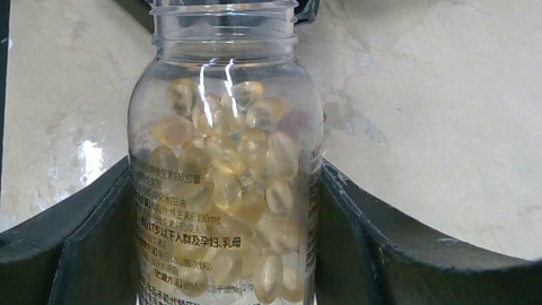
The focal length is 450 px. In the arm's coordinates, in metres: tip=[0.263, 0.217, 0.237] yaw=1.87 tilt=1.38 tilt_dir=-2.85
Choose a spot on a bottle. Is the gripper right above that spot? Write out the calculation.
Bottle: pixel (226, 113)
Spot straight below the gripper: (227, 163)
Gap right in the picture ≈ -0.001 m
Gap up in the picture ≈ -0.010 m (measured in the arm's xy plane; from this camera angle, the point appears above the landing spot)
Picture right, in the arm's axes = (cos(yaw), sin(yaw)) = (cos(1.87), sin(1.87)) = (-0.295, 0.956)
Picture up, in the arm's axes = (-sin(yaw), cos(yaw)) = (-0.956, -0.295)
Move = gap right × picture right + gap up × picture up = -0.001 × (-0.295, 0.956) + (-0.010) × (-0.956, -0.295) = (0.010, 0.002) m
New position = tip + move = (0.263, 0.217) + (0.010, 0.002) = (0.273, 0.219) m
Distance to move = √(0.010² + 0.002²) = 0.010 m
Lined up (within 0.02 m)? 0.010 < 0.02, so yes
